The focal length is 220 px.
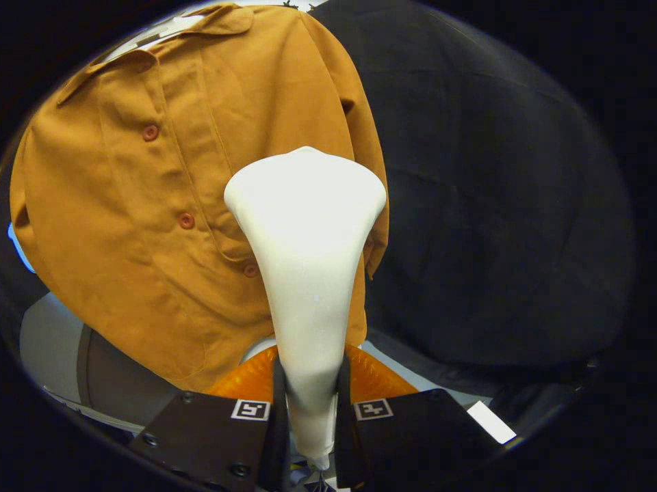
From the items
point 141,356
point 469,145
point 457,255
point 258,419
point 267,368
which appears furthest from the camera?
point 457,255

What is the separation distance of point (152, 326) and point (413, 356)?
41.34 inches

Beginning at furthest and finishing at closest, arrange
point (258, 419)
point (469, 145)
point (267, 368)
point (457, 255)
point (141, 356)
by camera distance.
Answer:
point (457, 255), point (469, 145), point (141, 356), point (267, 368), point (258, 419)

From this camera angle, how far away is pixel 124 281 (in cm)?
15.1

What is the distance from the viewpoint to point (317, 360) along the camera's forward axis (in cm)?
9.9

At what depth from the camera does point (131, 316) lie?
160 mm

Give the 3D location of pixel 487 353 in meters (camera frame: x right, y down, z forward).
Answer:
(0.608, 0.446, 0.581)

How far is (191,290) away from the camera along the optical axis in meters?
0.194

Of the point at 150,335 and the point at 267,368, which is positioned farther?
the point at 150,335

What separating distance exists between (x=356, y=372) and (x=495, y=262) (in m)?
0.589

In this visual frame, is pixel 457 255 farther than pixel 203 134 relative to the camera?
Yes

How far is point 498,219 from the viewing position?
44.3cm

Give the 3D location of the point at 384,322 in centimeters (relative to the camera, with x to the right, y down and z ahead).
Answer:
(25.9, 39.4, 94.4)

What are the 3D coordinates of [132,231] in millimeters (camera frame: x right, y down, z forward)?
(-176, -17, 145)

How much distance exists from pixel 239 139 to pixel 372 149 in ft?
0.523

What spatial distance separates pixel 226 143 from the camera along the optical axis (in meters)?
0.162

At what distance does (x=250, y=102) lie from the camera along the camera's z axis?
0.504 feet

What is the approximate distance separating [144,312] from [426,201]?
664 mm

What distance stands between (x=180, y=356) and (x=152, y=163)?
256 mm

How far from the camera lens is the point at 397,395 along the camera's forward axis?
0.243ft

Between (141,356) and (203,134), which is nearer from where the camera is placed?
(203,134)

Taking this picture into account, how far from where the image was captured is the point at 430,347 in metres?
0.800

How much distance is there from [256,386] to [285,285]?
2.34 inches
